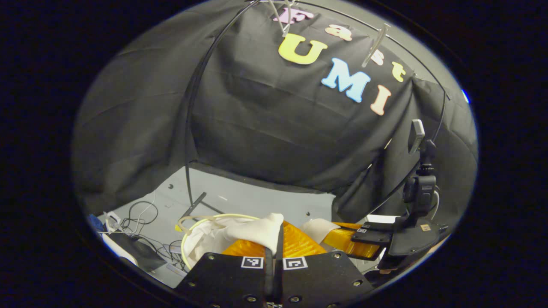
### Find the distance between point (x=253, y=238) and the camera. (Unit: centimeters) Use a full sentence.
Point (x=253, y=238) has a depth from the camera of 9.0 centimeters.

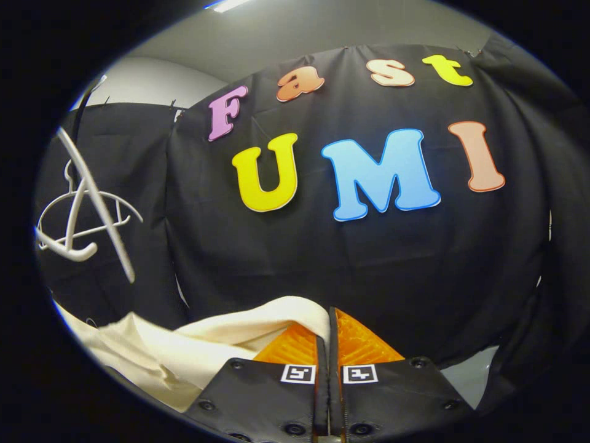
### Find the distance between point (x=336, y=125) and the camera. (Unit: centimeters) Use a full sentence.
Point (x=336, y=125) has a depth from the camera of 61.5 centimeters.

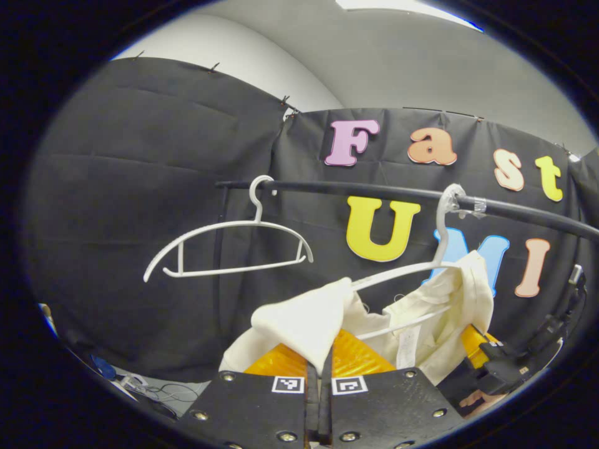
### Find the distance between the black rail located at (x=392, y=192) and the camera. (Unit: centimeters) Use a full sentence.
The black rail located at (x=392, y=192) has a depth from the camera of 23.7 centimeters.

